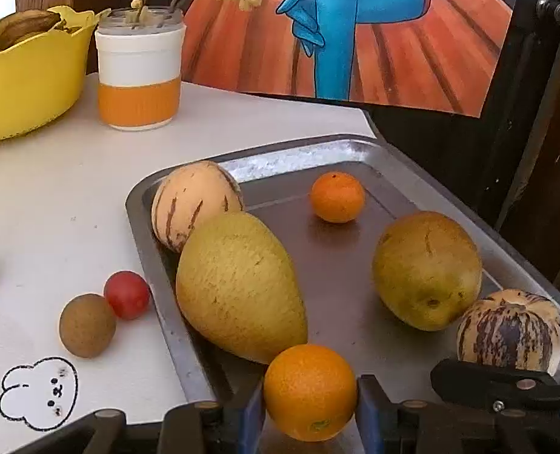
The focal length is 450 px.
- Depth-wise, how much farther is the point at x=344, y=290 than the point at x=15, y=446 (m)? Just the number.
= 0.092
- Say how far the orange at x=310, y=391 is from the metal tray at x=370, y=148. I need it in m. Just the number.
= 0.246
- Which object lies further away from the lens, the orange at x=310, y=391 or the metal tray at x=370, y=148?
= metal tray
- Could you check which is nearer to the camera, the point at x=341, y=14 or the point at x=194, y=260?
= point at x=194, y=260
